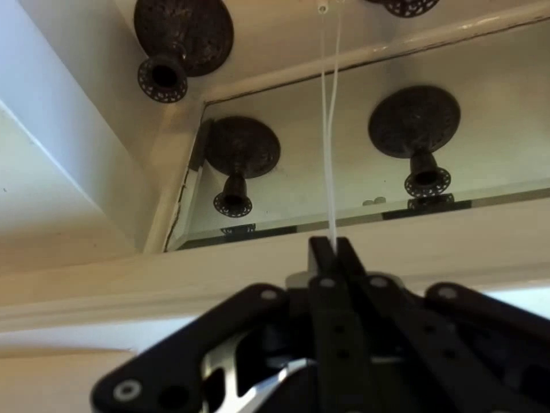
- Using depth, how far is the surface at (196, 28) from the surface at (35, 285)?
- 25.5 cm
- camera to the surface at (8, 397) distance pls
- 26.3 cm
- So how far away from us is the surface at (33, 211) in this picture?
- 27.2 cm
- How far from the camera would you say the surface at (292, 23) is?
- 38.2 cm
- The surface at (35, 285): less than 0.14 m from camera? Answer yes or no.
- No
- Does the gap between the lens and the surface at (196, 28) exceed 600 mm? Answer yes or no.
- No
